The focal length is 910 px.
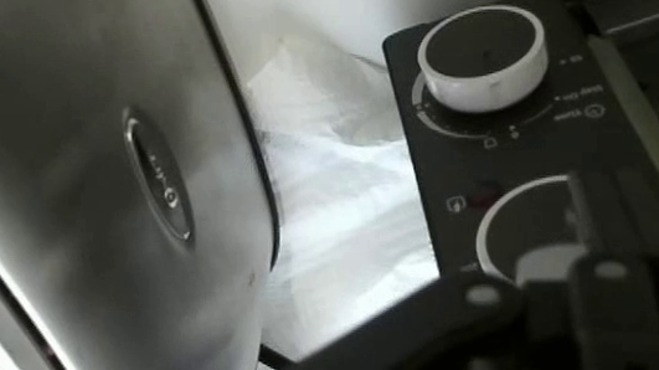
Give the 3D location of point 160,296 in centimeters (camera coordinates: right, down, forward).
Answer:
(-4.3, 2.8, 24.6)

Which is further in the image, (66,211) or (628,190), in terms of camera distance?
(66,211)

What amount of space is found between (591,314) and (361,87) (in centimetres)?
26.1

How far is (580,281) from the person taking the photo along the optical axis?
122mm

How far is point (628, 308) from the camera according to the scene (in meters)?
0.113

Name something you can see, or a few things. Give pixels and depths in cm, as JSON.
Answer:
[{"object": "top dial", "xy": [483, 56], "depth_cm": 28.4}]

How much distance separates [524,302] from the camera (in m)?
0.123

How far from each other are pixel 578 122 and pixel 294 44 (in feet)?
0.415

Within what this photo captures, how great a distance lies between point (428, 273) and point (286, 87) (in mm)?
114

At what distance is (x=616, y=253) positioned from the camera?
0.128 metres

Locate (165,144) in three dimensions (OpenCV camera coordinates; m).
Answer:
(-0.045, -0.012, 0.264)

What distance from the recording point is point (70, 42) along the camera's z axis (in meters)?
0.226

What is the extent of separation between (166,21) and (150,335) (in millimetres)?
104

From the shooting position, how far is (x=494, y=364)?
0.118 m

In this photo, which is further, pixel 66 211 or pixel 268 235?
pixel 268 235

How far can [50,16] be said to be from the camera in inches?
8.70

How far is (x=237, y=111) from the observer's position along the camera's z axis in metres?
0.350

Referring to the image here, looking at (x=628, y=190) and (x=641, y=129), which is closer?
(x=628, y=190)
